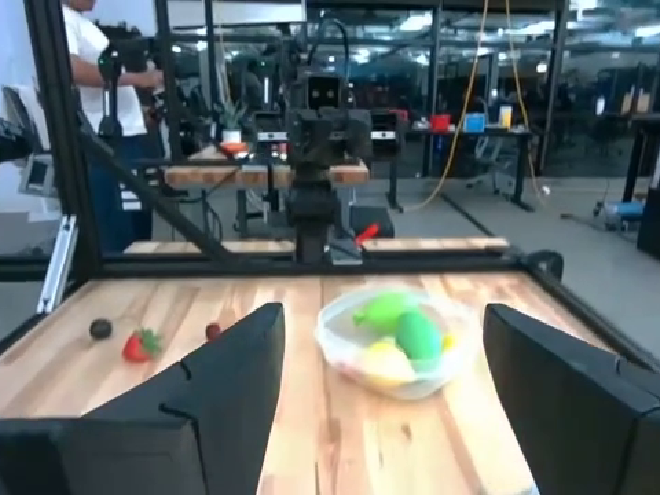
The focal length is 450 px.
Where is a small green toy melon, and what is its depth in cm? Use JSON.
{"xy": [378, 315], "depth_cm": 53.0}
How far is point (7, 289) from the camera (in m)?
0.67
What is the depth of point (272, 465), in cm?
36.7
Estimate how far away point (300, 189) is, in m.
0.69
